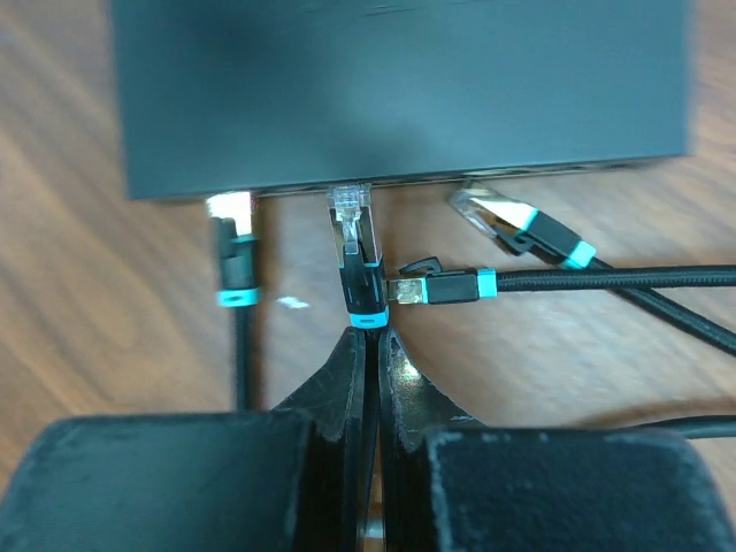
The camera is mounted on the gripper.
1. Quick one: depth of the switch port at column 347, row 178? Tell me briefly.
Around 5.0 inches.
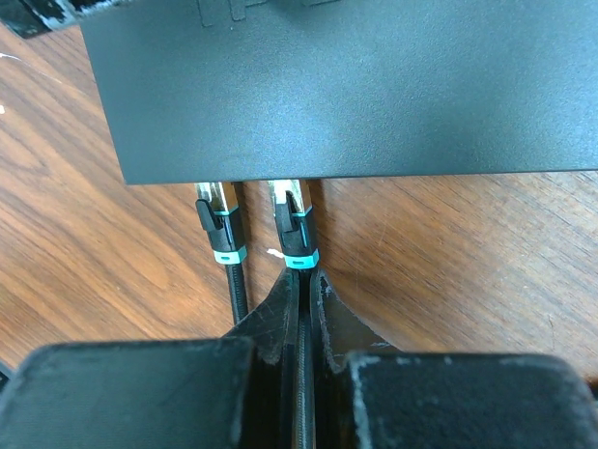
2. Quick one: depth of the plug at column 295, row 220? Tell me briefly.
Around 5.1 inches.
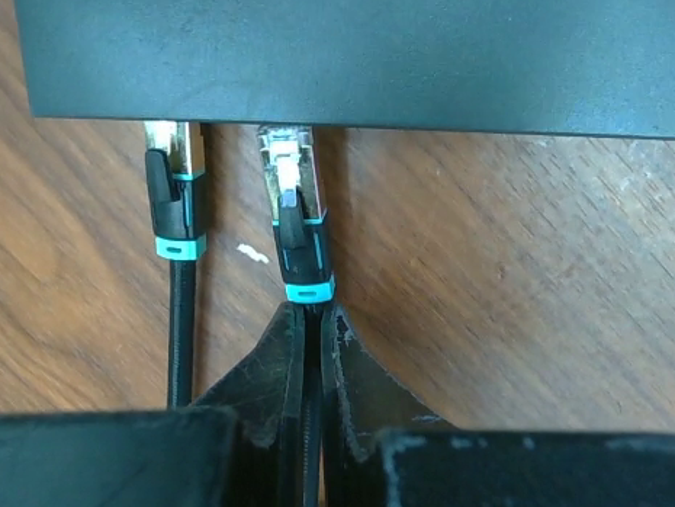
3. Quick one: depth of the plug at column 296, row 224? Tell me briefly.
Around 5.0 inches.
